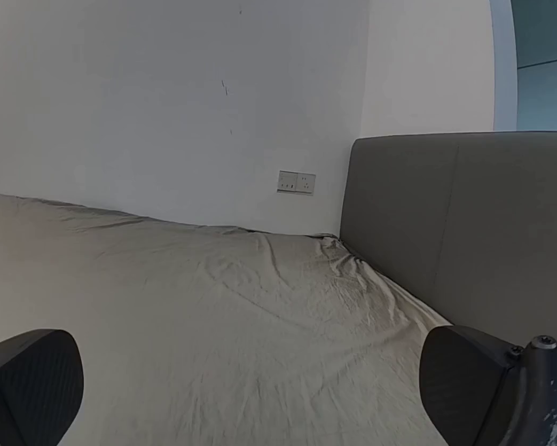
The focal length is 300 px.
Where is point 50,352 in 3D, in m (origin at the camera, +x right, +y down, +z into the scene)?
(-0.063, 0.040, 0.065)

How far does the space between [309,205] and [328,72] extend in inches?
25.83

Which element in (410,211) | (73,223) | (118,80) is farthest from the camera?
(118,80)

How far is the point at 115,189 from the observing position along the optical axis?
4.164 ft

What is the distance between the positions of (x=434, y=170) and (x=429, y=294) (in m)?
0.346

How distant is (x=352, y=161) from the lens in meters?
1.362

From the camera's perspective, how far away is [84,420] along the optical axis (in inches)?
11.79

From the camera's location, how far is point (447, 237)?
2.371ft

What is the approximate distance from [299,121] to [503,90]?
909 millimetres

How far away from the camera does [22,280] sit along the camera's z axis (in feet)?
1.830

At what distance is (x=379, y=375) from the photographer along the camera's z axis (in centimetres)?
51.7

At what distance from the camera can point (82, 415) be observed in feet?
1.003

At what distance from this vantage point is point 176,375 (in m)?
0.447

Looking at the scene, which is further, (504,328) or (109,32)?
(109,32)

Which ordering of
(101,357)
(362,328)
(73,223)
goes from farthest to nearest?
(73,223) → (362,328) → (101,357)

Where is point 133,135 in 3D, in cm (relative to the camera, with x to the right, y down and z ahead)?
(-66.0, -38.7, 122.8)

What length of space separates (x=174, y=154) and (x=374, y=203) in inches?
34.80

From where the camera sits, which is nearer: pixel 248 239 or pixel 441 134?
pixel 441 134

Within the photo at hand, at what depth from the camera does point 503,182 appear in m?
0.544

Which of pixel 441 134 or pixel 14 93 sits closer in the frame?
pixel 441 134

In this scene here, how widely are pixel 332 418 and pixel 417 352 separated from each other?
0.287 meters

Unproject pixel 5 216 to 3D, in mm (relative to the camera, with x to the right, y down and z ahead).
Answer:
(-1094, 13, 891)

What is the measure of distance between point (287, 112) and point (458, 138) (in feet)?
2.725
